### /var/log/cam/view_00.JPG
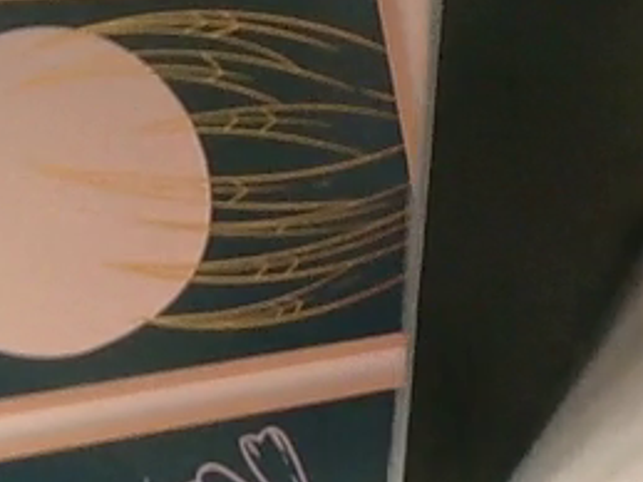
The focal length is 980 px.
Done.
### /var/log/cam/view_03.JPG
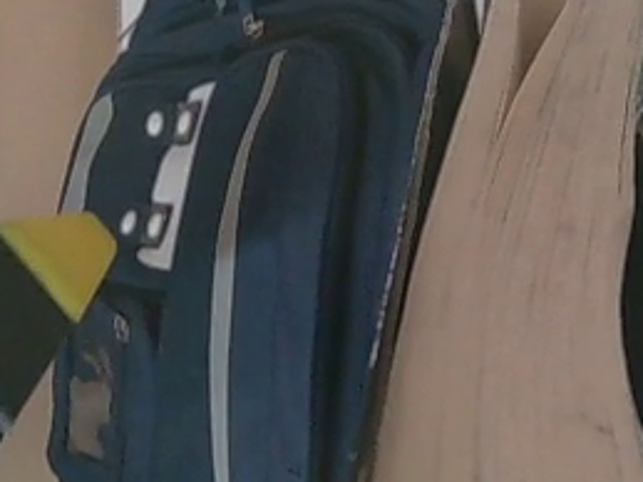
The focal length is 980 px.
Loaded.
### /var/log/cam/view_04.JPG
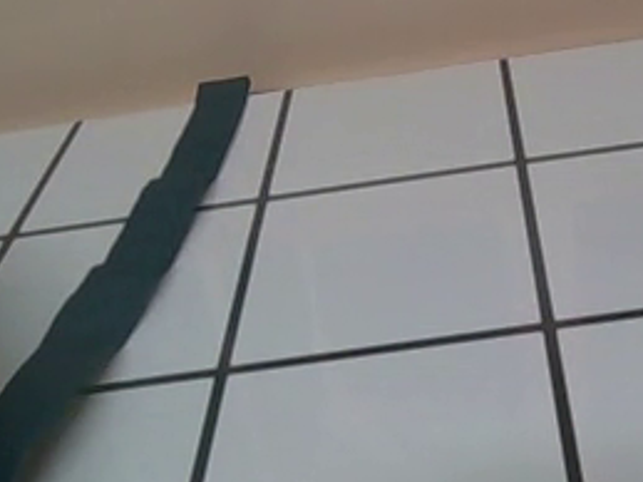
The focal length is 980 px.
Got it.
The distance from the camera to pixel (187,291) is 34.7 cm.
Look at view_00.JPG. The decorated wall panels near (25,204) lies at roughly 79.1 cm from the camera.
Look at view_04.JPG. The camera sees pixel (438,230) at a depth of 34.5 cm.
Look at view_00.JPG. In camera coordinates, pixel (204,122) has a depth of 81.9 cm.
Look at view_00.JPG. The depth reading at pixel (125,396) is 76.4 cm.
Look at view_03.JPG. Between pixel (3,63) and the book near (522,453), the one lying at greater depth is pixel (3,63).
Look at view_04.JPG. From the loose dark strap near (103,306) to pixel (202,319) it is 3.5 cm.
